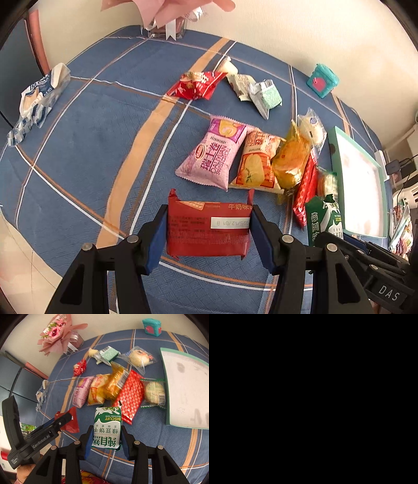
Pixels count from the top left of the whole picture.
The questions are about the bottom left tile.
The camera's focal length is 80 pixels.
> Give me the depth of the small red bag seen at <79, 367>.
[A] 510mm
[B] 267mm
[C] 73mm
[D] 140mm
[B] 267mm
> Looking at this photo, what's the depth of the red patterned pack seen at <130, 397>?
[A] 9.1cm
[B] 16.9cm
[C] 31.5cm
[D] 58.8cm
[B] 16.9cm
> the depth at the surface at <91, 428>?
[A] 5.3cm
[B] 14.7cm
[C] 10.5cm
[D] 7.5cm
[C] 10.5cm
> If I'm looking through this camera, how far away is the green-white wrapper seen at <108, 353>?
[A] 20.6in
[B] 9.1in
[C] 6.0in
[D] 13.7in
[B] 9.1in
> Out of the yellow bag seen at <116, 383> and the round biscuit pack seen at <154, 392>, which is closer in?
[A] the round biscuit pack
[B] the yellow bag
[A] the round biscuit pack
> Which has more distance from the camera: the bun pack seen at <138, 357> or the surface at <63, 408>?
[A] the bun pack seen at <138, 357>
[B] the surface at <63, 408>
[B] the surface at <63, 408>
